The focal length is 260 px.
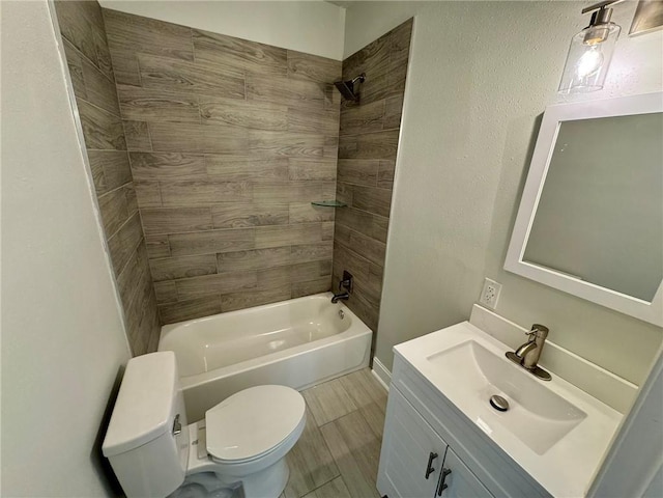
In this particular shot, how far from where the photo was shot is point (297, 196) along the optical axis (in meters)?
2.08

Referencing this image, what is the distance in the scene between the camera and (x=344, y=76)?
1.93 m

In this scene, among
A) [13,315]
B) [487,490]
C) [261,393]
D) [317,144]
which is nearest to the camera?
[13,315]

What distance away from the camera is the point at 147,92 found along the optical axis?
4.97 ft

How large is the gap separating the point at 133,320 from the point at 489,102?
1852mm

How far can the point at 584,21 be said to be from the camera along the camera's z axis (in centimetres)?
78

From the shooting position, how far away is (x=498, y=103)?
1021mm

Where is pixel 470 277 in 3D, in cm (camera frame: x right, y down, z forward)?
(65, 13, 121)

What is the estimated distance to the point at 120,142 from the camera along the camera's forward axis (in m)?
1.41

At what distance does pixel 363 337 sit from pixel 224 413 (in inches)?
40.0

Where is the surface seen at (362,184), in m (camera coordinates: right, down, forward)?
(0.22, -0.46, 1.83)

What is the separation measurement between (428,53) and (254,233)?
1.57 metres

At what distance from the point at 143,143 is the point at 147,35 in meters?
0.58

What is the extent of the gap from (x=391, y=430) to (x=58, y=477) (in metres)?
1.03

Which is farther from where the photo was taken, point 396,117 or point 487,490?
point 396,117

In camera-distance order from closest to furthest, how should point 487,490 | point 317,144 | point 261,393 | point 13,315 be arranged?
point 13,315 < point 487,490 < point 261,393 < point 317,144

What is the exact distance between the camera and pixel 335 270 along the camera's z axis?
2373 millimetres

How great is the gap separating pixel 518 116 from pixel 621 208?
45 cm

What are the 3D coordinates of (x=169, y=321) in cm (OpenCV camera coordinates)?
(-123, 55, 196)

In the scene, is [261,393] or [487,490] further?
[261,393]

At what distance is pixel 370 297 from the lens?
190 centimetres

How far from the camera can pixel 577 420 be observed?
81 centimetres

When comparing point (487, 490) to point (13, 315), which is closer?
point (13, 315)
